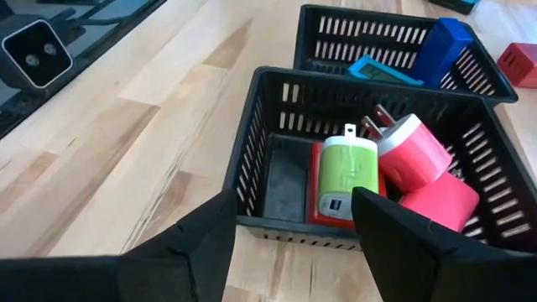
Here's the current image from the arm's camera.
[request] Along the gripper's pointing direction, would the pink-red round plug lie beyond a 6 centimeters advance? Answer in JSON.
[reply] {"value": false}
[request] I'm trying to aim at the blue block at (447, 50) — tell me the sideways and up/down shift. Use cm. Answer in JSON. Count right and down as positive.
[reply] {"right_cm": 12.8, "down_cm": -5.5}
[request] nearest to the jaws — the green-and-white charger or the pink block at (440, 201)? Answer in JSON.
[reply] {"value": "green-and-white charger"}
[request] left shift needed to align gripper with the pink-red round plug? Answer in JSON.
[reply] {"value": false}
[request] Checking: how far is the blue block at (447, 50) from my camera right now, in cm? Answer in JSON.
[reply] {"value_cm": 21.6}
